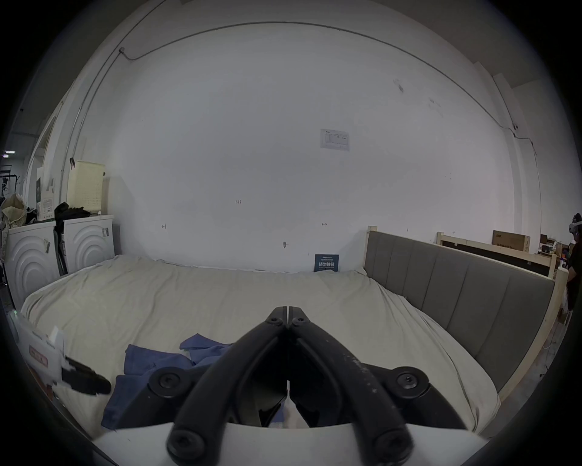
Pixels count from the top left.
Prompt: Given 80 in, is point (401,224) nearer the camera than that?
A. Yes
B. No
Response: A

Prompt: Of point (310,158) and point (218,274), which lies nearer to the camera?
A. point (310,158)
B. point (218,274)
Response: B

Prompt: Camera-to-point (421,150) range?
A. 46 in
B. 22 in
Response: A

